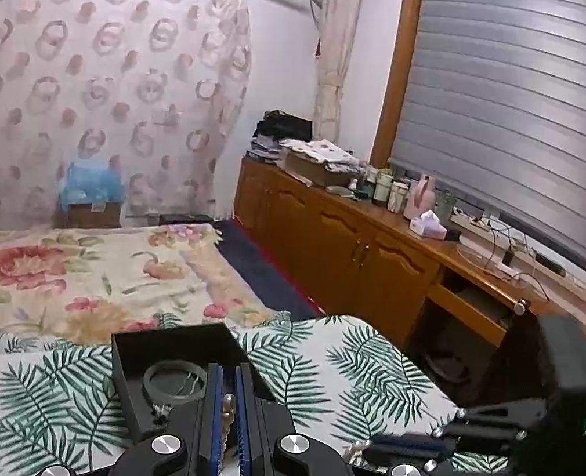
The camera sees point column 375, row 51 at a depth of 2.03 m.
The distance between the lens and point column 513, row 218 is 1.54 m.
Comparing point column 167, row 145 and point column 22, row 324, the more distant object is point column 167, row 145.
Of point column 73, row 16 and point column 14, row 322, the more remote from the camera is point column 73, row 16.
The depth of point column 57, row 296 is 0.84 m.
